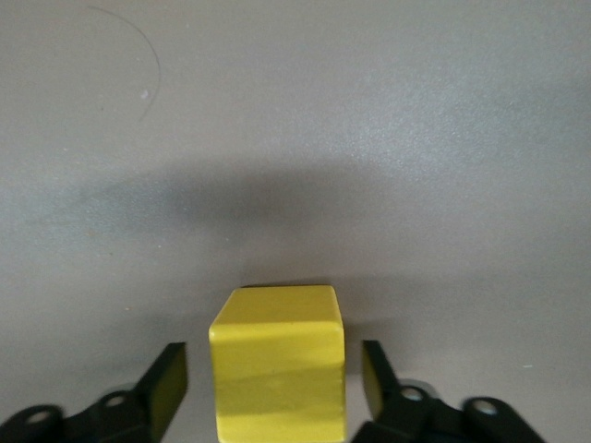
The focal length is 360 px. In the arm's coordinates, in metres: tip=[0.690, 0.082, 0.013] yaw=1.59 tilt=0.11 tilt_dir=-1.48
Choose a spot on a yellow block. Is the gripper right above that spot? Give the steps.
Yellow block: at (275, 337)
Spot straight below the gripper: (274, 352)
Gap right in the picture ~ 0.006 m
Gap up in the picture ~ 0.023 m
Picture right, in the arm's axes = (cos(yaw), sin(yaw)) = (cos(1.59), sin(1.59)) = (-0.019, 1.000)
Picture up, in the arm's axes = (-sin(yaw), cos(yaw)) = (-1.000, -0.019)
Move = gap right * picture right + gap up * picture up = 0.006 * (-0.019, 1.000) + 0.023 * (-1.000, -0.019) = (-0.023, 0.006) m
Target = tip + move = (0.690, 0.082) + (-0.023, 0.006) = (0.667, 0.088) m
Length of the move = sqrt((-0.023)**2 + 0.006**2) = 0.024 m
Lined up (within 0.02 m)? 0.024 >= 0.02, so no
